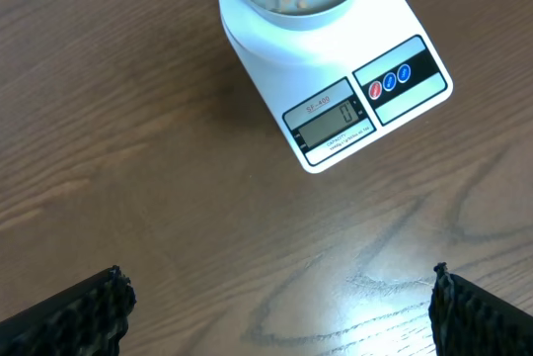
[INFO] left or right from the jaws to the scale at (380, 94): right
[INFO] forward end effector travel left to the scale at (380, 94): 8.5 in
